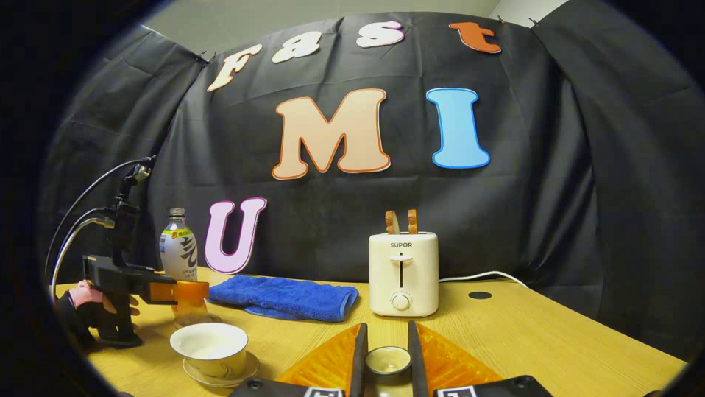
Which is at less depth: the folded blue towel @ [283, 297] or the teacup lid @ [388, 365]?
The teacup lid is closest.
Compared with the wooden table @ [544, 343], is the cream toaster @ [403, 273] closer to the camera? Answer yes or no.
No.
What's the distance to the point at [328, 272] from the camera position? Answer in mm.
It's about 740 mm away.
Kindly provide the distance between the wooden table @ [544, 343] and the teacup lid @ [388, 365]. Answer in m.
approx 0.280 m
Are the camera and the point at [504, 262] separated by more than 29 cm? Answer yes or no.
Yes.
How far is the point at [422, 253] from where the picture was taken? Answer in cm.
Roughly 37.4 cm from the viewpoint.
